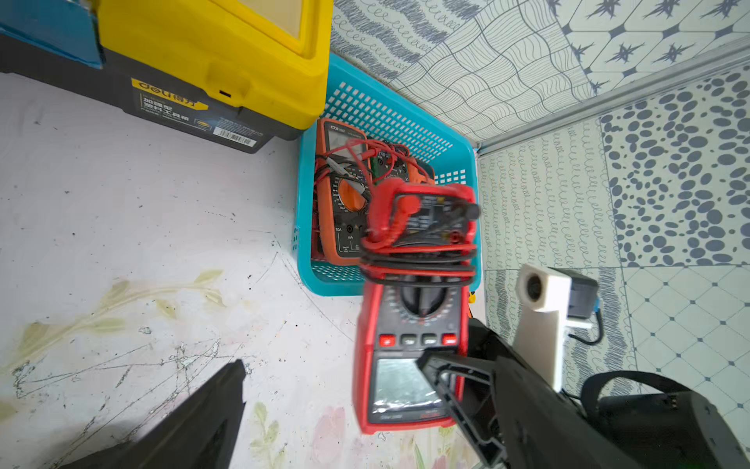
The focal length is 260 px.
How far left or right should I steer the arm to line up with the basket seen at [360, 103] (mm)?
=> left 13
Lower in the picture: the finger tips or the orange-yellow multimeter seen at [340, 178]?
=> the finger tips
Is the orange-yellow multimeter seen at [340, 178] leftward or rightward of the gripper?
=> left
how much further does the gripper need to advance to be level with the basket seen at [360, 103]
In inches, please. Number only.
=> 13.6
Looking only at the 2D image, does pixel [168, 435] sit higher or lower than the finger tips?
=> lower
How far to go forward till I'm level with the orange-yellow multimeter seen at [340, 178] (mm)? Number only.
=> 251
